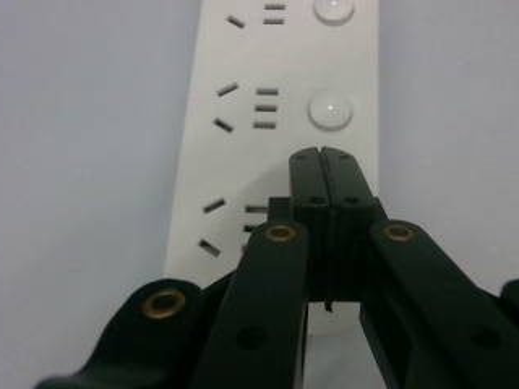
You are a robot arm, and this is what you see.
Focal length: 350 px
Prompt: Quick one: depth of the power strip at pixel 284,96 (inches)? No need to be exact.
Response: It's 5 in away.

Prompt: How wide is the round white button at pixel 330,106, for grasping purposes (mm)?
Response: It's about 15 mm across.

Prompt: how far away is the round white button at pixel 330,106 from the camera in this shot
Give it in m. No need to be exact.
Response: Approximately 0.12 m.

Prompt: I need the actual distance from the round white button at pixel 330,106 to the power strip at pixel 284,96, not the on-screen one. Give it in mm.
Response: 17 mm

